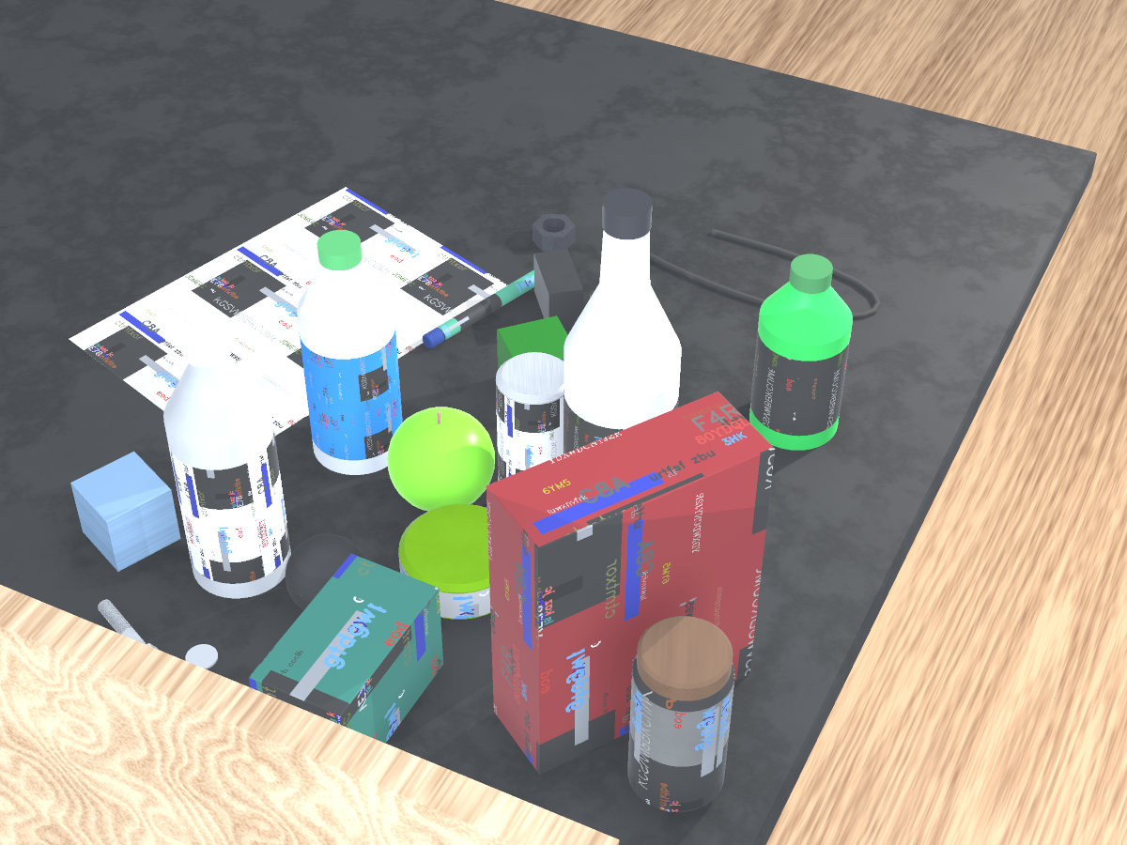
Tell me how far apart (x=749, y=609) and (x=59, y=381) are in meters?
0.601

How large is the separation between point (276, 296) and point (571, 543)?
1.877 ft

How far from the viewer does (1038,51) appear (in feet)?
9.832

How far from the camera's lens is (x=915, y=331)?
58.46 inches

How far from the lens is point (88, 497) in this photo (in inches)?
49.86

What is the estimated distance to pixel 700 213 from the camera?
63.22 inches

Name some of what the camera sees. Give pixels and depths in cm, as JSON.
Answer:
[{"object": "bottle", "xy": [349, 360], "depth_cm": 128.2}, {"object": "box", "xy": [620, 567], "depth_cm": 106.7}]

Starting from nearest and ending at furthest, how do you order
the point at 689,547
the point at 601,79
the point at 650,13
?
the point at 689,547, the point at 601,79, the point at 650,13

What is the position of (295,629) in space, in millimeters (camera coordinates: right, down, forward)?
(-168, 130, 1142)

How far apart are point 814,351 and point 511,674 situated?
349 mm

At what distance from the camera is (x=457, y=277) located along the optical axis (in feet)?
5.039

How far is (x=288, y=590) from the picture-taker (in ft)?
4.046

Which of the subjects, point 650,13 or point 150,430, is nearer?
point 150,430

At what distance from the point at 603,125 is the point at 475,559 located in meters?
0.603

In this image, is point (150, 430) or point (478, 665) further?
point (150, 430)

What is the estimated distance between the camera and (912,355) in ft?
4.799

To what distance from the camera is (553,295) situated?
1.458 m

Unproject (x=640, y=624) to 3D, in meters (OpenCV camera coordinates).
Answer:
(0.047, 0.124, 1.113)
